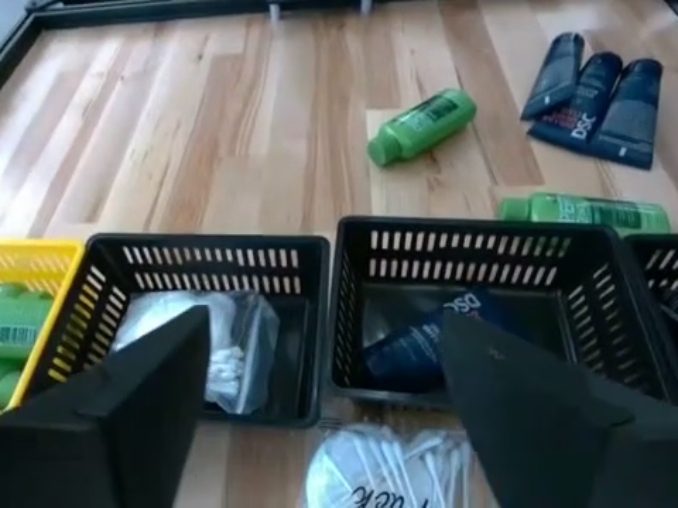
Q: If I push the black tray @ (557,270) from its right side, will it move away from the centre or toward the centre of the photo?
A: toward the centre
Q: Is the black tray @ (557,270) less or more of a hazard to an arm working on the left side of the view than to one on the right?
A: less
